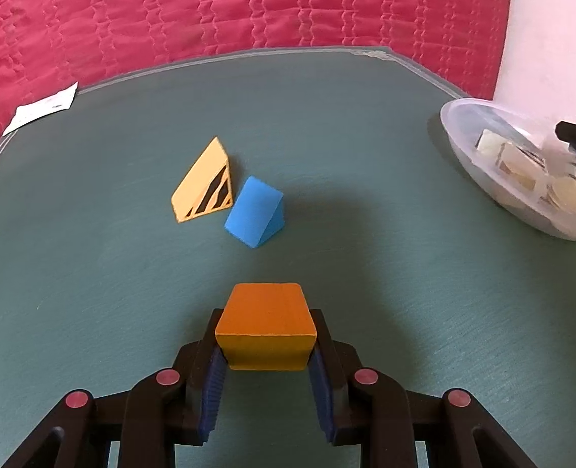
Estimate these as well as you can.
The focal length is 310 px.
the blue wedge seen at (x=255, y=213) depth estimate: 0.189 m.
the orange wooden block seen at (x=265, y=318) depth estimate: 0.102 m.
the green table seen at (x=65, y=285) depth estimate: 0.166 m.
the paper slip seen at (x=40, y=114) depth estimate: 0.367 m.
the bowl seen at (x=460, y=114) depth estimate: 0.288 m.
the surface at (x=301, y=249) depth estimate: 0.191 m.
